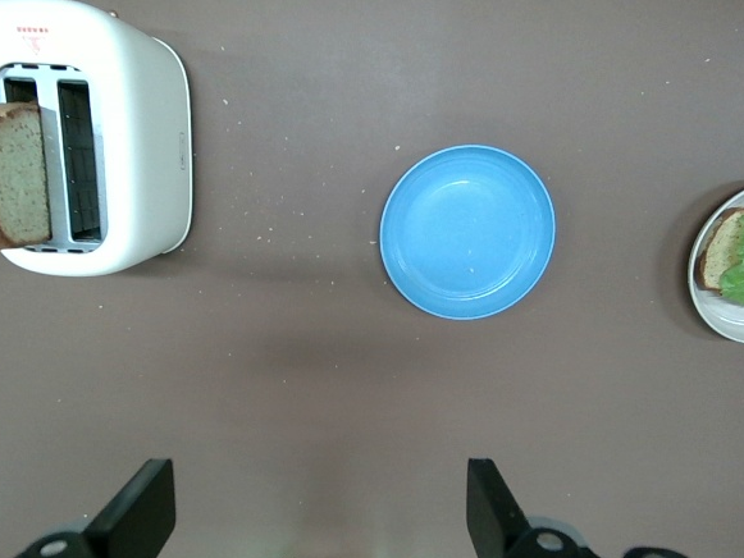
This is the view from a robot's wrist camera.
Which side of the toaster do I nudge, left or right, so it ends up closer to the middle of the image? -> Left
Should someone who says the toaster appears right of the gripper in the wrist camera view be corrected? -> Yes
